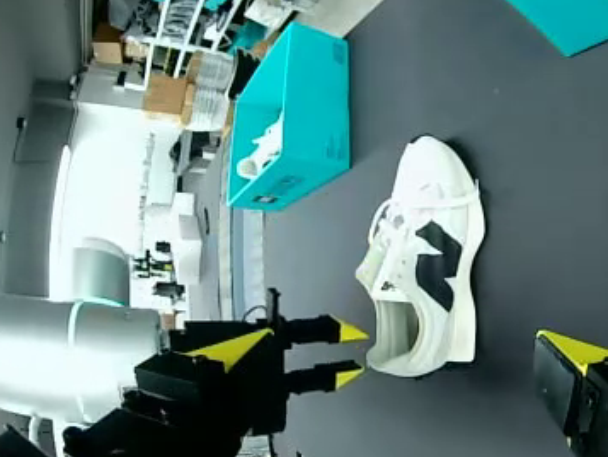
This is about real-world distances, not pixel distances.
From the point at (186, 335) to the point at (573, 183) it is 383 mm.
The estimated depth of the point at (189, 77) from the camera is 2779 mm.
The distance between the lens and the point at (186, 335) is 284 mm.
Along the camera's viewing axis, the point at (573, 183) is 272 mm out.
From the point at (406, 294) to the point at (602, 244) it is 206 mm.
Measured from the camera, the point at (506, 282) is 341 mm away.
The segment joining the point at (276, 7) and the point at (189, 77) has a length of 1096 mm.
